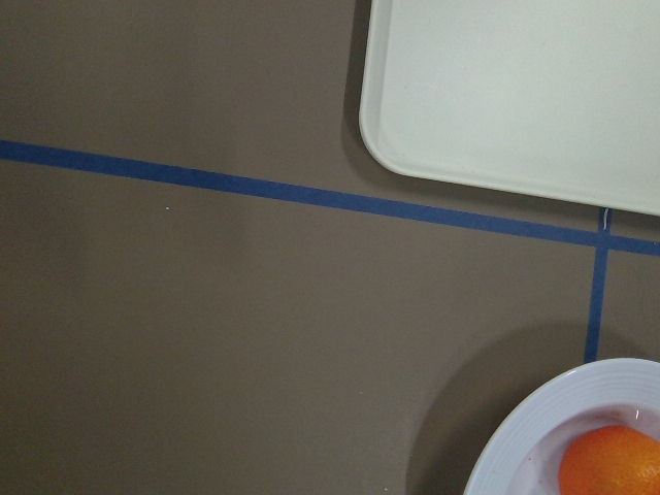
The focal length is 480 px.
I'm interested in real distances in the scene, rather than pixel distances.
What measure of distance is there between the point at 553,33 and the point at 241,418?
31.1cm

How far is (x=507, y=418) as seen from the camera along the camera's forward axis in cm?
28.2

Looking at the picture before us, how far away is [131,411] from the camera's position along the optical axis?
0.863 feet

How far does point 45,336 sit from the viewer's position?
25.4cm

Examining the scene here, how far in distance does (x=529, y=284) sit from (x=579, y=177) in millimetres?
78

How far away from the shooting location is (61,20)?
0.254m

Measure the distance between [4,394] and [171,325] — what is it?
91 mm

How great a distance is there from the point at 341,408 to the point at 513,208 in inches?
6.58

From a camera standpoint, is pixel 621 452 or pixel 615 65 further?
pixel 615 65

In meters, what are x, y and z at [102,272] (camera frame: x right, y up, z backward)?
(-0.123, -0.013, -0.259)

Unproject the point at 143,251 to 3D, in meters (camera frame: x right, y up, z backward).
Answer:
(-0.103, -0.001, -0.264)

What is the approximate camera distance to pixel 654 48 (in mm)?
326

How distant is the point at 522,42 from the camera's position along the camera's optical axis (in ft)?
1.009

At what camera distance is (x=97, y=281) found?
259 millimetres

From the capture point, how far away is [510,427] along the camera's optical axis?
281mm

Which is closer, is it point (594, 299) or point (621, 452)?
point (621, 452)

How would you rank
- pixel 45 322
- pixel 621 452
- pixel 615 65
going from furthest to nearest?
pixel 615 65 > pixel 621 452 > pixel 45 322

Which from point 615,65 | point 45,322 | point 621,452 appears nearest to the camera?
point 45,322

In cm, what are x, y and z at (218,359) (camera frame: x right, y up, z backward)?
(-6.4, -6.3, -27.3)

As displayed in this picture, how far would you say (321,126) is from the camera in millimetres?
283

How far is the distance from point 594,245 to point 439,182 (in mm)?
120

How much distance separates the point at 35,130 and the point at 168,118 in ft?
0.223

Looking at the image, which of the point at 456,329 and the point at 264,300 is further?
the point at 456,329
